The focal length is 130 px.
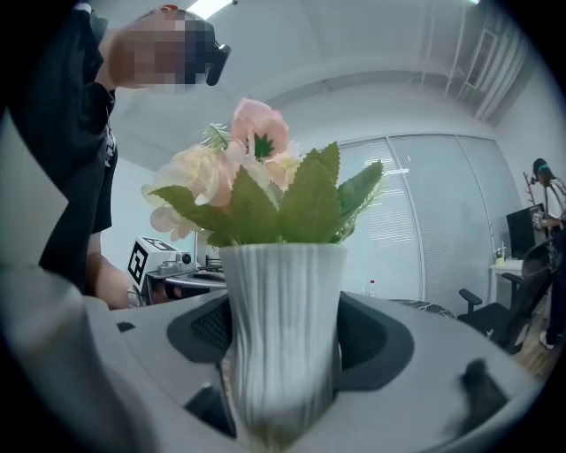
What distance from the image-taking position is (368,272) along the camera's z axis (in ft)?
3.557

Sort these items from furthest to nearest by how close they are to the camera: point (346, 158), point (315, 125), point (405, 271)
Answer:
point (315, 125) > point (346, 158) > point (405, 271)

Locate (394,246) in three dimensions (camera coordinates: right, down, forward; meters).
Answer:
(1.027, 0.197, 1.020)

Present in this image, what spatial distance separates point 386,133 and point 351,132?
0.428 meters

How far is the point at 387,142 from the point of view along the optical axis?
114.3 cm

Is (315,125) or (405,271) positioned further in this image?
(315,125)

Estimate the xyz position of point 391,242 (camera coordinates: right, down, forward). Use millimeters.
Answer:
(997, 164, 1038)

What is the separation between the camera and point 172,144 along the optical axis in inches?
82.82

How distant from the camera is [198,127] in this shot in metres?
1.939

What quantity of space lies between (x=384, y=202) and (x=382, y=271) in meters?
0.659

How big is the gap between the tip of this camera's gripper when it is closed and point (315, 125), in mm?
2054

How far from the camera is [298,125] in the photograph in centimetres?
165.1

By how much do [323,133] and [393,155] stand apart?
0.886m

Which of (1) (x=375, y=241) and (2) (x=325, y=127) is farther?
(2) (x=325, y=127)

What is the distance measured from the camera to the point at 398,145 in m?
1.090

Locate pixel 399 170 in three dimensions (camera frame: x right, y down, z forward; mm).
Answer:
(1195, -568, 1070)

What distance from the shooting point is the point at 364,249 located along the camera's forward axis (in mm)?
1131

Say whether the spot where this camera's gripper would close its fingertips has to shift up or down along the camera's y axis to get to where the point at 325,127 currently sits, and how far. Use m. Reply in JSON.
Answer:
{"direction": "up", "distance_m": 1.322}

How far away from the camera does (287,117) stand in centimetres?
175.9

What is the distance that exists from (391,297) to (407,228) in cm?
66.3

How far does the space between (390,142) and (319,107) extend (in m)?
1.135

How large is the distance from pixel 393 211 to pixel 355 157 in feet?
2.361

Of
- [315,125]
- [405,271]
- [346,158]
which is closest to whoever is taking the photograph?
[405,271]

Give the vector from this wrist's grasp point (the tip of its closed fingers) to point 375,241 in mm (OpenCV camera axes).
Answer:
(864, 96, 997)

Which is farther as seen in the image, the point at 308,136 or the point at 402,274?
the point at 308,136

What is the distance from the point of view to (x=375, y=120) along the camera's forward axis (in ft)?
3.984
